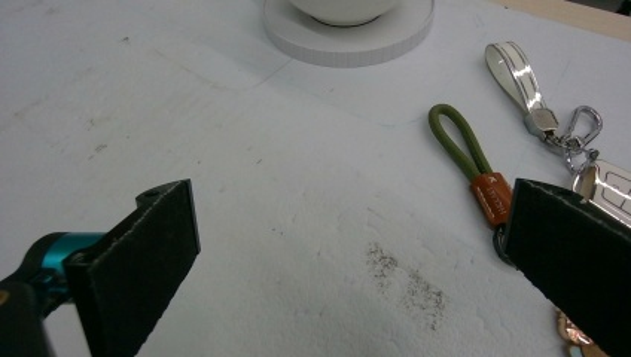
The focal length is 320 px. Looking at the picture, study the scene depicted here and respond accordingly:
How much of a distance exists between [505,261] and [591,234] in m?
0.13

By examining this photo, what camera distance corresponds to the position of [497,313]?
0.544 ft

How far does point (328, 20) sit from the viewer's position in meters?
0.28

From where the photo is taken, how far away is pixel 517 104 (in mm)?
244

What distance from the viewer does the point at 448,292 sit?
173 mm

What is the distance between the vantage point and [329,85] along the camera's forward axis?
269 mm

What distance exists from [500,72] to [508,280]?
166 mm

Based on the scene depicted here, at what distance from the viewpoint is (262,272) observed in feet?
0.61

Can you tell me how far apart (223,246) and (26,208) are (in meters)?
0.15

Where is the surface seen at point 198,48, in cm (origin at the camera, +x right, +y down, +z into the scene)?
(-11.2, -12.5, 31.0)

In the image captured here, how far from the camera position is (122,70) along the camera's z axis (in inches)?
11.76

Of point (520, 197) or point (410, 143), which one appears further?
point (410, 143)

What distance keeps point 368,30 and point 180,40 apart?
18.3cm

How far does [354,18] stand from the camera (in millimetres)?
272

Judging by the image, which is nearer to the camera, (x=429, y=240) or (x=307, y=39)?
(x=429, y=240)

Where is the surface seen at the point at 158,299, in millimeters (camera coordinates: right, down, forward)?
(-36, 28, 74)

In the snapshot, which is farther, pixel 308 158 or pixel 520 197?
pixel 308 158
